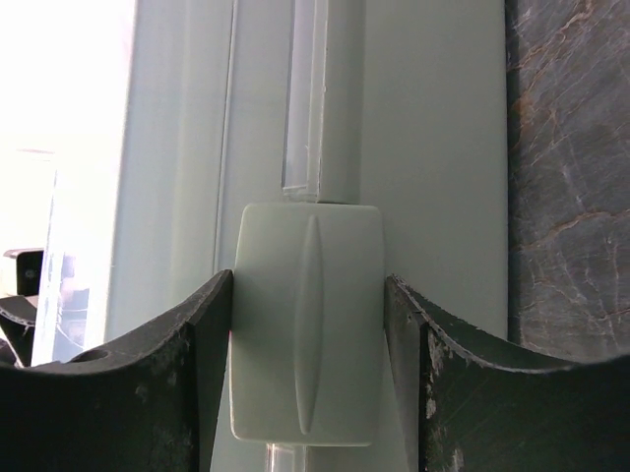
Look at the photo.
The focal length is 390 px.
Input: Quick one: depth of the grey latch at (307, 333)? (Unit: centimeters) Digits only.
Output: 14.5
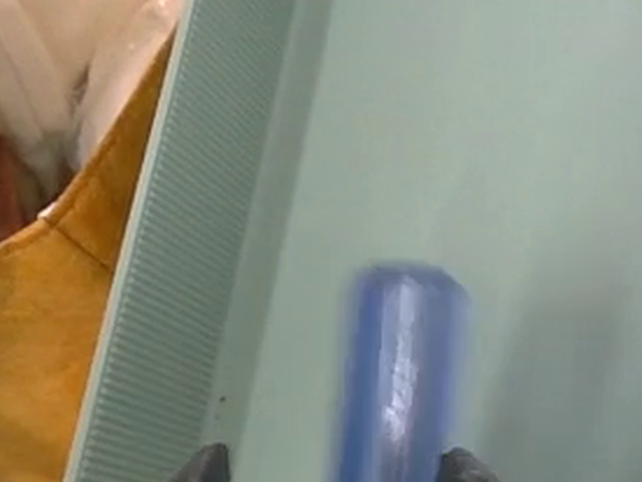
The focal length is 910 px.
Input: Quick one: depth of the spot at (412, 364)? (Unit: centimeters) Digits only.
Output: 16.4
